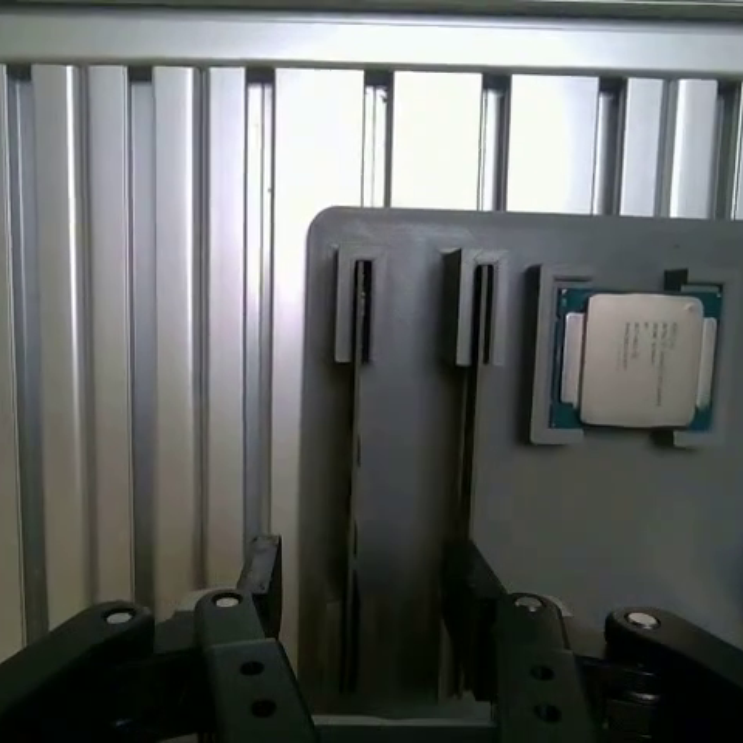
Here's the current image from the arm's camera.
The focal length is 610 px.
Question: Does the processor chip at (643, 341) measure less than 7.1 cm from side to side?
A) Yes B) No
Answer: A) Yes

